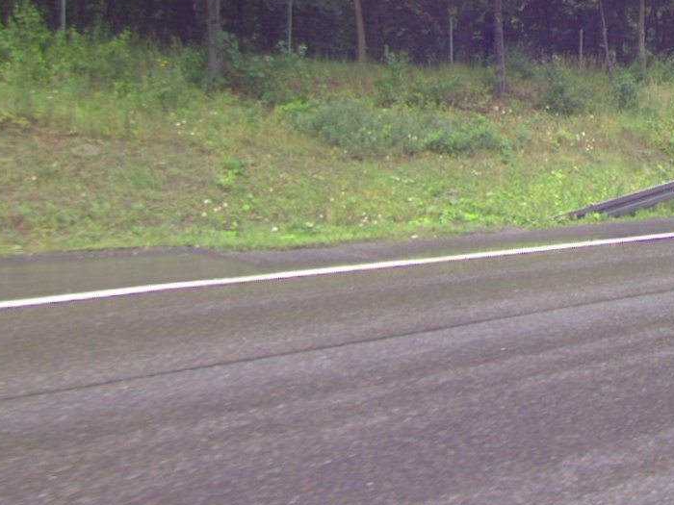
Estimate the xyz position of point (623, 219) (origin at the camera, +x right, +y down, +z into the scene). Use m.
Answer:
(4.75, -0.49, 15.48)

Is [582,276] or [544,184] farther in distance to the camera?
[544,184]

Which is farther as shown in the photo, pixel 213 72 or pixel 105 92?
pixel 213 72

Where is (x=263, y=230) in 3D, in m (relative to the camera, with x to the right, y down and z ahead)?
(-0.97, -0.32, 13.52)

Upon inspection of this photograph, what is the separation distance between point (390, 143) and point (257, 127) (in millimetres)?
2486

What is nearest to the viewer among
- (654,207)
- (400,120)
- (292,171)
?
(292,171)

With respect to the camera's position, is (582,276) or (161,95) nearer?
(582,276)

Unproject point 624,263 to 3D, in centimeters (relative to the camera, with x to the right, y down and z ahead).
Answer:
(311, 14, 1016)

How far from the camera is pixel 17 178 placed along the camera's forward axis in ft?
43.8

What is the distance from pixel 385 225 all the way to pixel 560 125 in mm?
7944

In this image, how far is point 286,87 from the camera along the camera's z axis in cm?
1885

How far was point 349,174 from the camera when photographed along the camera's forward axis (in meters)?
15.7

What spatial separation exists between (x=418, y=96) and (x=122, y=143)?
7.65 metres

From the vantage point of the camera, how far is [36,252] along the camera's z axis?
11.9 metres

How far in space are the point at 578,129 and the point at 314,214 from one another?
8.75 m

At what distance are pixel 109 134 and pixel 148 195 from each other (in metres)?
1.66

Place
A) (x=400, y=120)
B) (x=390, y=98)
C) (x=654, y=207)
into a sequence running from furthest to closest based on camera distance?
(x=390, y=98), (x=400, y=120), (x=654, y=207)

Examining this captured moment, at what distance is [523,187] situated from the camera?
16924mm

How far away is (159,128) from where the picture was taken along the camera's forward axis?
15.5 meters

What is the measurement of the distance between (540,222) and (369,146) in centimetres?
366

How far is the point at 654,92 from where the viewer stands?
77.5ft

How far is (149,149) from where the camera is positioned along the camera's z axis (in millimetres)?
14898

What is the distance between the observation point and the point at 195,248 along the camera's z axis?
40.3 ft
